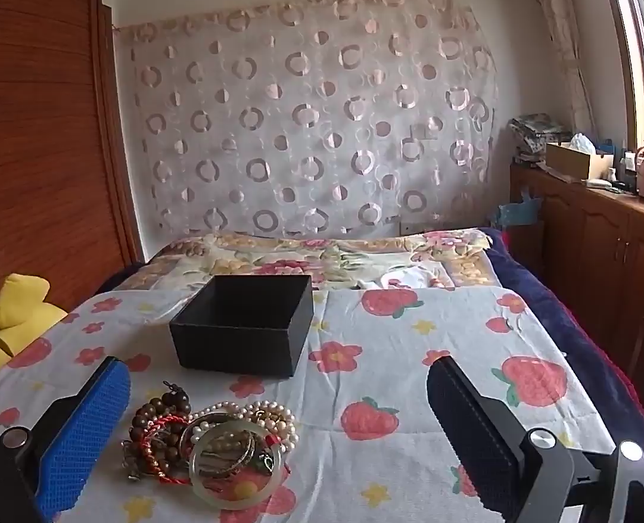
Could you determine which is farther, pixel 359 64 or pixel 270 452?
pixel 359 64

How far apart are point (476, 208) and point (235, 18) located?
1.90 metres

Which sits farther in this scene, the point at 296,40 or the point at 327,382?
the point at 296,40

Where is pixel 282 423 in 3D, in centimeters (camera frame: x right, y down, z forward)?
(-3.0, 13.1, 27.6)

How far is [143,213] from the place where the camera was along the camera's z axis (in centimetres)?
230.9

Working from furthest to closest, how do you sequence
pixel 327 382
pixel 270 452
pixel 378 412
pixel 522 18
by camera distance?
pixel 522 18
pixel 327 382
pixel 378 412
pixel 270 452

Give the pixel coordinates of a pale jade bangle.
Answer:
[230, 470]

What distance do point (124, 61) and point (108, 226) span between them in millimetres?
1459

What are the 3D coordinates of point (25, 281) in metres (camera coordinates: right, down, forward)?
(-0.637, 0.046, 0.603)

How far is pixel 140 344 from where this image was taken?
1.354ft

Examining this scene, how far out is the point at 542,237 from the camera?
1.72 metres

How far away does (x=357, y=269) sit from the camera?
1.29 metres

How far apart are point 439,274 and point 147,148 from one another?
198.0 centimetres

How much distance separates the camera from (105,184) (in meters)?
1.24

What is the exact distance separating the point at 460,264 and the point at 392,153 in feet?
3.62

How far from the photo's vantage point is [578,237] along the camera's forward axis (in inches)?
55.33

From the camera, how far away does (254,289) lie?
0.45 m

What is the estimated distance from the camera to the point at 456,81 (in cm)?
190.6

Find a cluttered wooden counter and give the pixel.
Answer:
[638,214]
